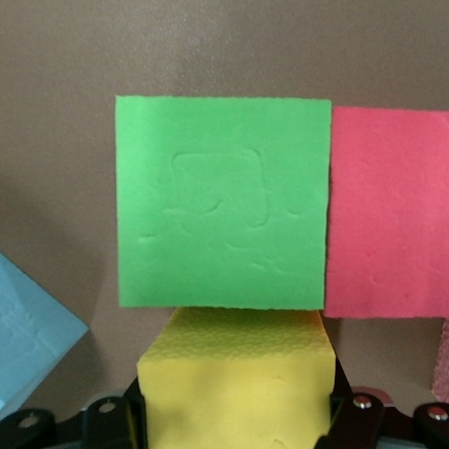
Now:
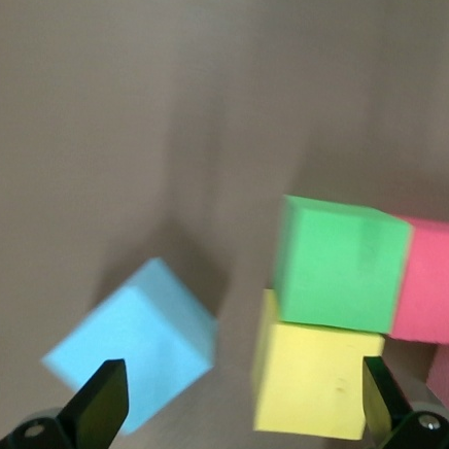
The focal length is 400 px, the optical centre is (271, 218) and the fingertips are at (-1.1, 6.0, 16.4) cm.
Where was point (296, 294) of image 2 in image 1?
[137, 253]
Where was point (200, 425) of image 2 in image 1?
out of view
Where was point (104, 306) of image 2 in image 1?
out of view
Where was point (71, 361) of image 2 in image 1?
out of view
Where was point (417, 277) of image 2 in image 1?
[357, 198]
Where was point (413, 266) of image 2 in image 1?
[346, 177]
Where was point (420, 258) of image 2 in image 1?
[357, 162]
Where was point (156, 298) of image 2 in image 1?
out of view
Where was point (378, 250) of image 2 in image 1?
[277, 155]
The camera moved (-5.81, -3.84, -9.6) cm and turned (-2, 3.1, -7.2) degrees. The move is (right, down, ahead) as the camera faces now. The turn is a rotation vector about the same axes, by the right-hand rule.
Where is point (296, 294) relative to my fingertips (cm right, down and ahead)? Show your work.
Match in image 1: (137, 253)
Lens distortion: small
Corrected for the turn = (137, 253) rotated by (2, -3.1, 7.2) degrees = (110, 221)
Disparity in x = 110 - 296 = -186 px
Pixels from centre = 110 - 271 = -161 px
Depth = (focal length × move right - pixels from centre × move ahead) / disparity = (400 × (-5.81) - (-161) × (-9.6)) / (-186) = (-2324 - 1545.6) / (-186) = -3869.6 / (-186) = 20.8 cm
Right of the camera = (x - centre x) × depth / focal length = (296 - 271) × 20.8 / 400 = 1.3 cm
Down from the camera = (y - centre y) × depth / focal length = (294 - 218) × 20.8 / 400 = 4.0 cm
Offset = (right, down, depth) - fingertips = (1.3, 4.0, 20.8) - (-1.1, 6.0, 16.4) = (2.4, -2.0, 4.4) cm
Would the fingertips close on that exact spot? no
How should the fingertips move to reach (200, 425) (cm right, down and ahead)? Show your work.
Match in image 1: out of view, so can't triangulate
Depth ≈ 28.1 cm
Right of the camera ≈ -5.0 cm
Down from the camera ≈ 14.7 cm
Offset = (right, down, depth) - fingertips = (-5.0, 14.7, 28.1) - (-1.1, 6.0, 16.4) = (-3.9, 8.7, 11.7) cm
Would the fingertips close on that exact spot? no
